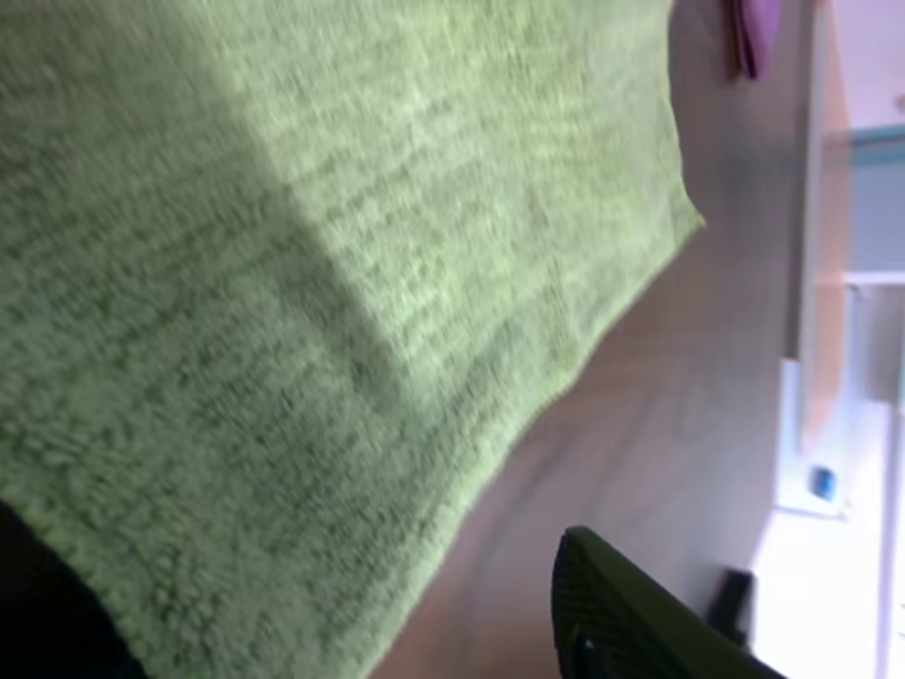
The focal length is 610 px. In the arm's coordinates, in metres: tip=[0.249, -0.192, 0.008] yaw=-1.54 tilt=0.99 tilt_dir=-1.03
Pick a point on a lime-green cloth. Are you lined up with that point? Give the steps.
Lime-green cloth: at (223, 248)
Where the gripper would land, going straight down: (283, 526)
Error right in the image: about -0.014 m
Error up in the image: about 0.048 m
Image right, in the arm's axes = (cos(yaw), sin(yaw)) = (cos(-1.54), sin(-1.54)) = (0.031, -1.000)
Image up, in the arm's axes = (-sin(yaw), cos(yaw)) = (1.000, 0.031)
Move = error right * image right + error up * image up = -0.014 * (0.031, -1.000) + 0.048 * (1.000, 0.031) = (0.048, 0.015) m
New position = tip + move = (0.249, -0.192) + (0.048, 0.015) = (0.297, -0.177) m
Length of the move = sqrt(0.048^2 + 0.015^2) = 0.050 m
Lined up (within 0.02 m)? 0.050 >= 0.02, so no
